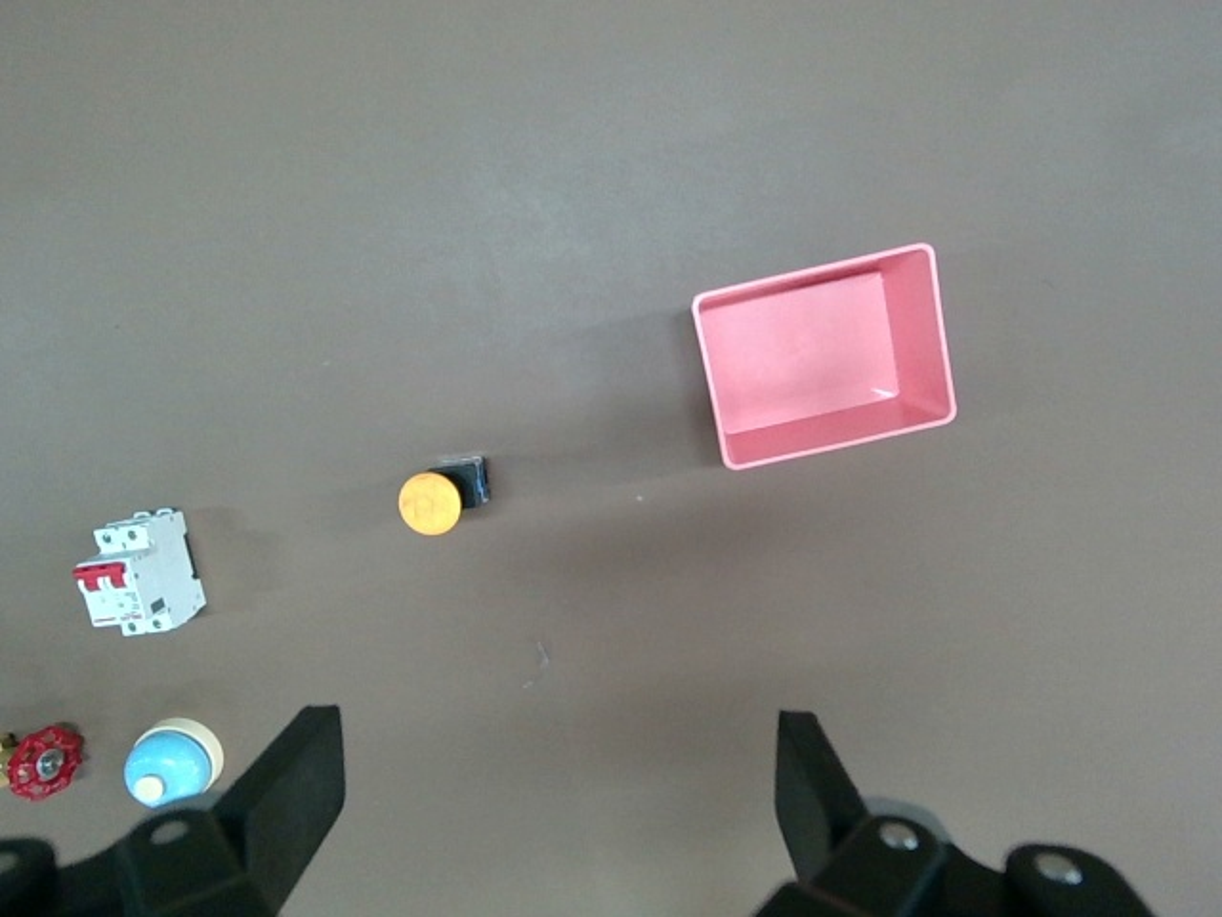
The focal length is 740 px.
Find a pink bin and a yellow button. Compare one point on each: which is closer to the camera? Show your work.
Pink bin: pixel (825, 358), depth: about 50.8 cm
Yellow button: pixel (430, 505), depth: about 44.5 cm
Compare the depths: 44.5 < 50.8
Closer to the camera: yellow button
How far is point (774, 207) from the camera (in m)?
0.490
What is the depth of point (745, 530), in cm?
53.2
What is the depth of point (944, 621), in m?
0.544
